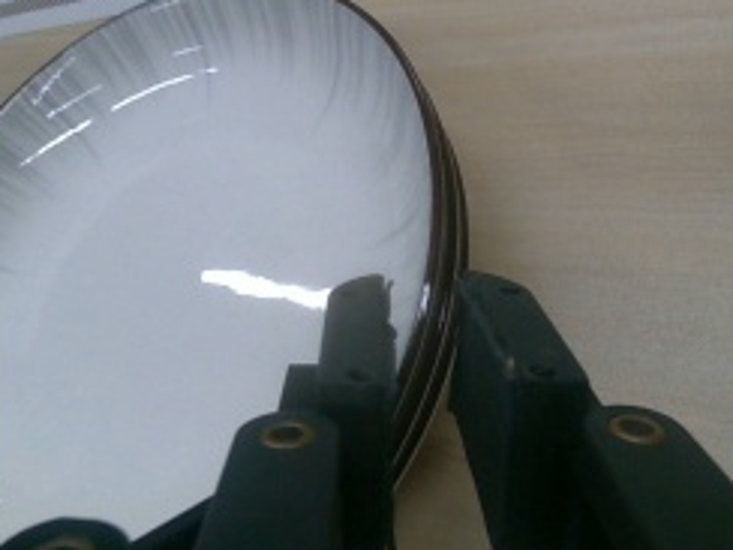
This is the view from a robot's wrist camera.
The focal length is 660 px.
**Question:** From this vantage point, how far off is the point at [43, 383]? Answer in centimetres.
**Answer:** Maybe 19.9 centimetres.

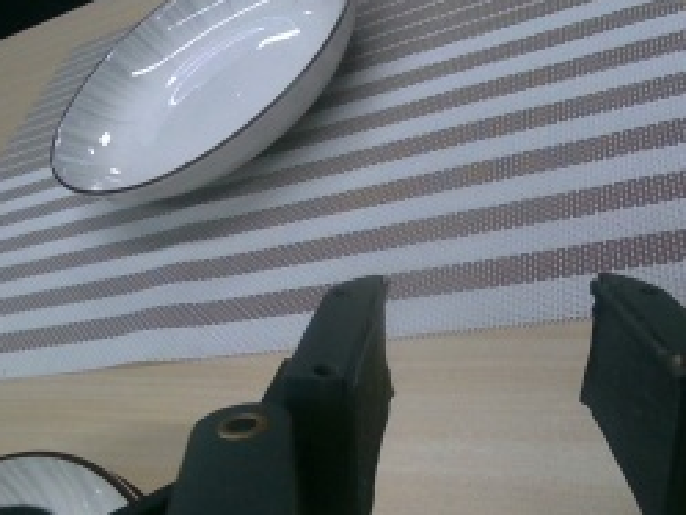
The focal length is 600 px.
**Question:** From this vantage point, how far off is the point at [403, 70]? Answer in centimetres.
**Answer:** Maybe 28.5 centimetres.

